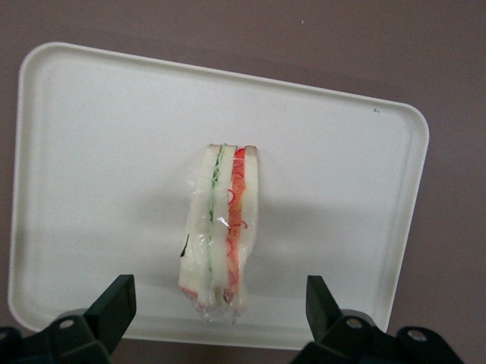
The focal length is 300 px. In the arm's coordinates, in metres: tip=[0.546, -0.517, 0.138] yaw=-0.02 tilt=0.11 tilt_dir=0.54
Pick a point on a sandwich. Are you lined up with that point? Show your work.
Sandwich: at (222, 227)
Where the gripper would land: (221, 253)
Error right in the picture ≈ 0.001 m
Error up in the picture ≈ 0.016 m
Picture right, in the arm's axes = (cos(yaw), sin(yaw)) = (cos(-0.02), sin(-0.02)) = (1.000, -0.020)
Picture up, in the arm's axes = (-sin(yaw), cos(yaw)) = (0.020, 1.000)
Move = error right * picture right + error up * picture up = 0.001 * (1.000, -0.020) + 0.016 * (0.020, 1.000) = (0.001, 0.016) m
Target = tip + move = (0.546, -0.517) + (0.001, 0.016) = (0.547, -0.501) m
Length of the move = sqrt(0.001^2 + 0.016^2) = 0.016 m
Lined up (within 0.02 m)? 0.016 < 0.02, so yes
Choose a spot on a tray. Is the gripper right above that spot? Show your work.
Tray: at (91, 152)
Where the gripper would land: (221, 253)
Error right in the picture ≈ -0.117 m
Error up in the picture ≈ 0.073 m
Picture right, in the arm's axes = (cos(yaw), sin(yaw)) = (cos(-0.02), sin(-0.02)) = (1.000, -0.020)
Picture up, in the arm's axes = (-sin(yaw), cos(yaw)) = (0.020, 1.000)
Move = error right * picture right + error up * picture up = -0.117 * (1.000, -0.020) + 0.073 * (0.020, 1.000) = (-0.116, 0.075) m
Target = tip + move = (0.546, -0.517) + (-0.116, 0.075) = (0.430, -0.442) m
Length of the move = sqrt((-0.116)^2 + 0.075^2) = 0.138 m
Lined up (within 0.02 m)? 0.138 >= 0.02, so no
